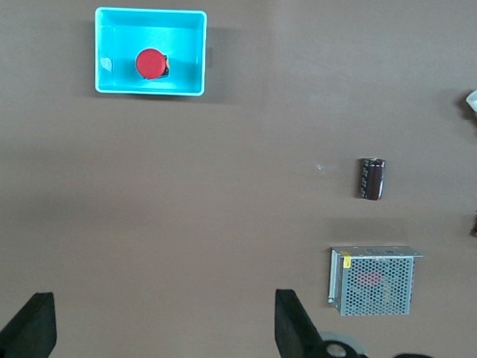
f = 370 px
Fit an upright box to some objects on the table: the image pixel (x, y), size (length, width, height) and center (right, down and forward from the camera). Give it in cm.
- black cylindrical capacitor: [371, 183], [5.9, 2.6, 2.7], [20.2, -0.1, 60.3] cm
- metal power supply: [372, 280], [12.7, 10.6, 3.7], [20.7, 15.8, 63.3] cm

